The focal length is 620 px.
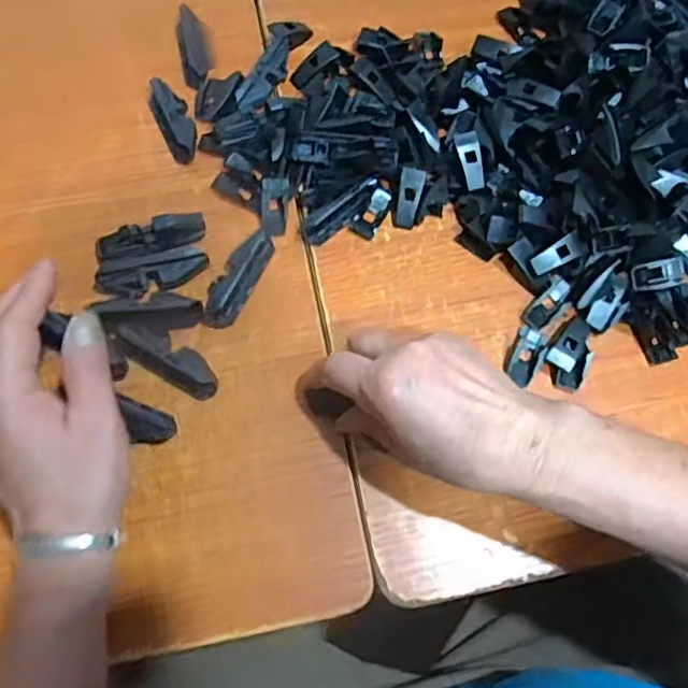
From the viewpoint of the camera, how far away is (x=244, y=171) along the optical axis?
0.457 m

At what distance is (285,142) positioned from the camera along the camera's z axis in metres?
0.454

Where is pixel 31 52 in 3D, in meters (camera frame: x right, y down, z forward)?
(-0.258, -0.242, 0.515)

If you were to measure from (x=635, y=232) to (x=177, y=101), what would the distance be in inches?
13.73

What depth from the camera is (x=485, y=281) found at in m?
0.439

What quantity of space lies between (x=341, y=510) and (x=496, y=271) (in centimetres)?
19.9

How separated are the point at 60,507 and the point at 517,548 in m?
0.251

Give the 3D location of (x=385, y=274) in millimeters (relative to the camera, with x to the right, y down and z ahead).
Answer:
(29, -48, 435)

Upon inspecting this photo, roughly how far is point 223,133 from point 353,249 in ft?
0.434

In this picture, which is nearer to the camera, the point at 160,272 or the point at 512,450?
the point at 512,450

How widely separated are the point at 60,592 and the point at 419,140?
1.206ft

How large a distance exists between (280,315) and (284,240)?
0.058 metres

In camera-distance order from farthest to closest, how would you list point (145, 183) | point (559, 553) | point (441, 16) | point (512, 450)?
1. point (441, 16)
2. point (145, 183)
3. point (559, 553)
4. point (512, 450)

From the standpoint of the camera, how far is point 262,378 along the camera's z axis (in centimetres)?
40.3

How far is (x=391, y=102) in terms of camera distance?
0.487 meters

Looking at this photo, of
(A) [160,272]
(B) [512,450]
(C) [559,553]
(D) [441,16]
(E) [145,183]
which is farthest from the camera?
(D) [441,16]

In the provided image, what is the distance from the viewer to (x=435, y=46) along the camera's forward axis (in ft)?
1.692

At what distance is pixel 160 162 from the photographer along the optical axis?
1.539 feet

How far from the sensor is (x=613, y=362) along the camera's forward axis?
414mm

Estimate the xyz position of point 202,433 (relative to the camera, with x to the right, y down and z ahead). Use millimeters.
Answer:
(-88, 56, 388)

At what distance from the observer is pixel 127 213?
45.1 centimetres

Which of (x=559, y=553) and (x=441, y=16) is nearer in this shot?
(x=559, y=553)

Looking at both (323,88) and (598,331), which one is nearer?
(598,331)
